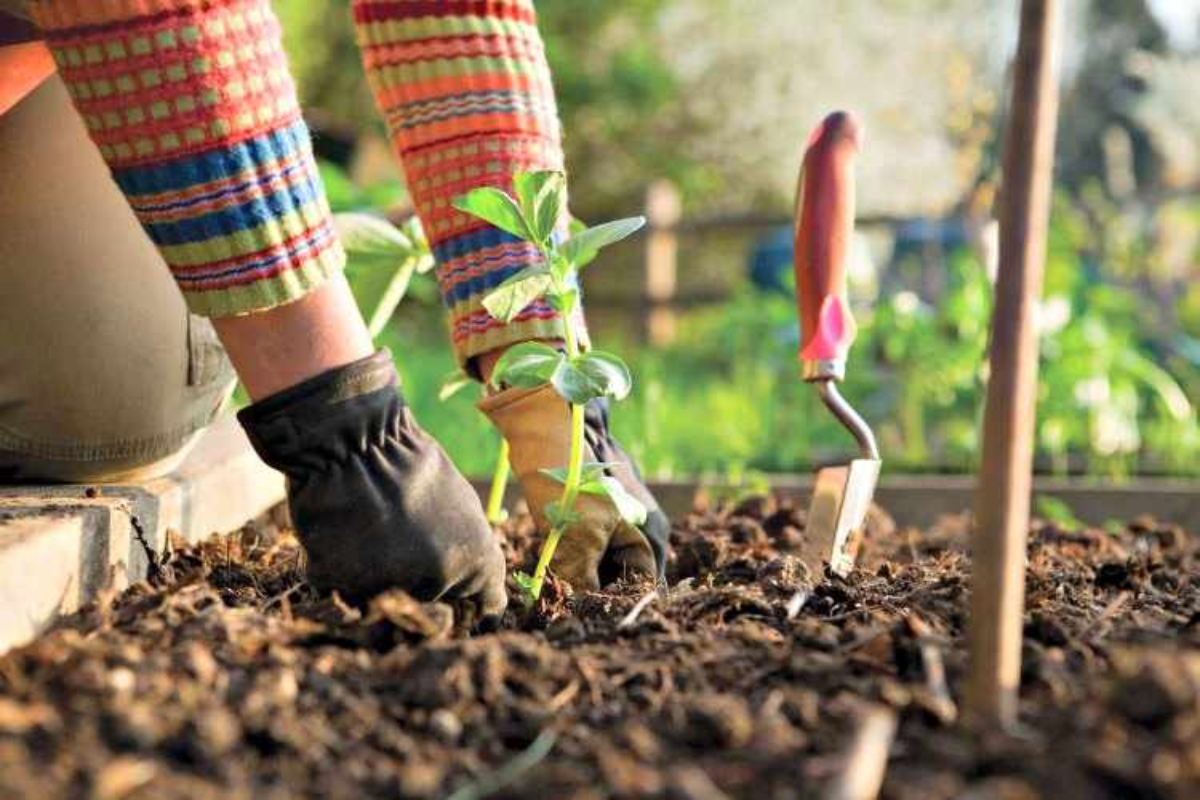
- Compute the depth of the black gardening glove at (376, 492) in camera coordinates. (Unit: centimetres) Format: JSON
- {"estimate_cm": 92}
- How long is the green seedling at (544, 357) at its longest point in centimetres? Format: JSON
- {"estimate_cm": 21}
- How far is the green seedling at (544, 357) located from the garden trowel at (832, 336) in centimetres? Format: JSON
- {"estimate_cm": 19}
